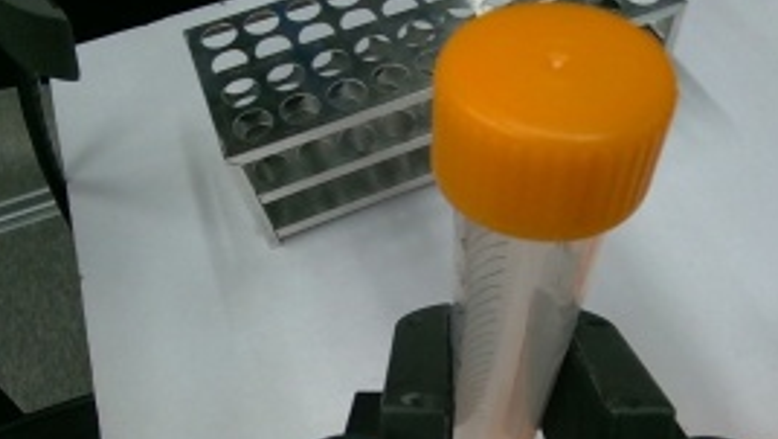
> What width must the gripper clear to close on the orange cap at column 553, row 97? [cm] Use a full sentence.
From the image, the width of the orange cap at column 553, row 97 is estimated at 1.8 centimetres.
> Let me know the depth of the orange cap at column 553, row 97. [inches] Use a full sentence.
The orange cap at column 553, row 97 lies at roughly 1.8 inches from the camera.
